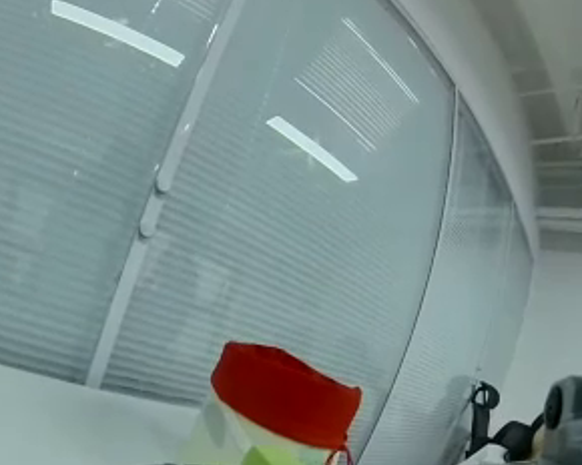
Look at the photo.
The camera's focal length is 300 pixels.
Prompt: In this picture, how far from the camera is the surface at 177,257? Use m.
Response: Its depth is about 0.577 metres.

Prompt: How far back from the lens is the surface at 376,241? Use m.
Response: Its depth is about 1.001 metres.

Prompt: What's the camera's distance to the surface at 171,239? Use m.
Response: Somewhere near 0.572 metres.

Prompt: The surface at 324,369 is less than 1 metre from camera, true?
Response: yes

